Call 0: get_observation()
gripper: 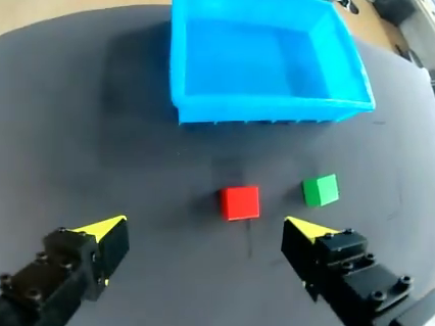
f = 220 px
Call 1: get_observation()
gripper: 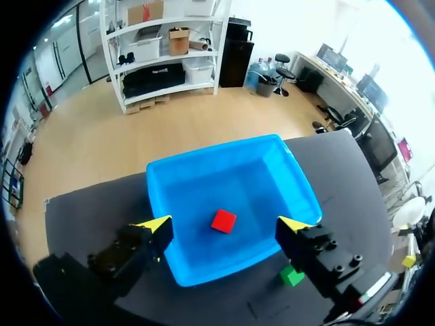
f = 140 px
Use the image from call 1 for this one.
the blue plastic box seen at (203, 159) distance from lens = 21 cm
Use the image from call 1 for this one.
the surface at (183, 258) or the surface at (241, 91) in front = the surface at (183, 258)
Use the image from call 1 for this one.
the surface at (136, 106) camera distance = 127 cm
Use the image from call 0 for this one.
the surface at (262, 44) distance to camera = 25 cm
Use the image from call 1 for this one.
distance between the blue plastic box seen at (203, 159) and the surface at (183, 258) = 16 cm
